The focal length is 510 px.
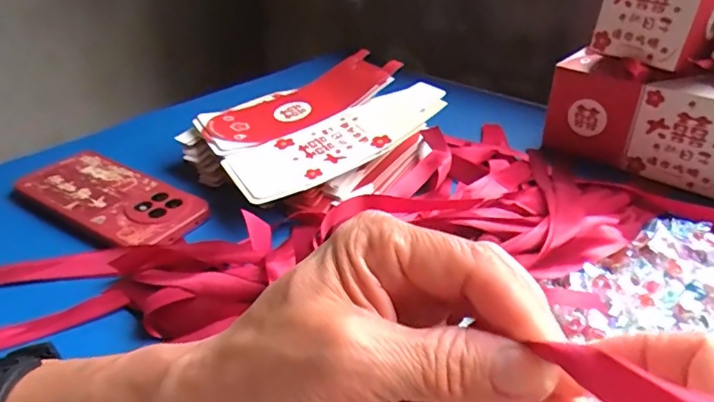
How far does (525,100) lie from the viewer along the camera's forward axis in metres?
0.689

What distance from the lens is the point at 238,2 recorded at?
1068 millimetres

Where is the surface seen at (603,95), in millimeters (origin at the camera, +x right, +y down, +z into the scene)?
(227, -98, 470)

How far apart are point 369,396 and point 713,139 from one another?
1.408 feet

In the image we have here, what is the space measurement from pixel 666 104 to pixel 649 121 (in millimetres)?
20

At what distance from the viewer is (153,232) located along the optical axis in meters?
0.386

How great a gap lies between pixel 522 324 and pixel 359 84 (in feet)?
1.276

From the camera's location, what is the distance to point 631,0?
440mm

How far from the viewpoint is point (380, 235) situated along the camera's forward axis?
0.156 metres

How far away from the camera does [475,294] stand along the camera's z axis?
142mm

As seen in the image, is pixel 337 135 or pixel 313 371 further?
pixel 337 135

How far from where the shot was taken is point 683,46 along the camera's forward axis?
0.416 metres

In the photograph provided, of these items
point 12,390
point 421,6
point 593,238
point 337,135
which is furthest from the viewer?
point 421,6

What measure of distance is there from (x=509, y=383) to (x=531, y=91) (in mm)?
600

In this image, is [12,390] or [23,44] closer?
[12,390]

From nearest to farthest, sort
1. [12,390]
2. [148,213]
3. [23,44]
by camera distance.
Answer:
[12,390] < [148,213] < [23,44]

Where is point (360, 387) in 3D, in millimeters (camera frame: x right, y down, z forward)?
(1, 48, 132)

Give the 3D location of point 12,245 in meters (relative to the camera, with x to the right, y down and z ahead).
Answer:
(-0.313, 0.041, 0.462)

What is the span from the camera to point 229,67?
3.911 feet

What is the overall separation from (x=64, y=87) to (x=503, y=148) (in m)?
0.615

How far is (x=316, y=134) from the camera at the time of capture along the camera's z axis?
451 millimetres

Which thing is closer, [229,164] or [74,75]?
[229,164]

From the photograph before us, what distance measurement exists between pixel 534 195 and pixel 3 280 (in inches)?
15.60
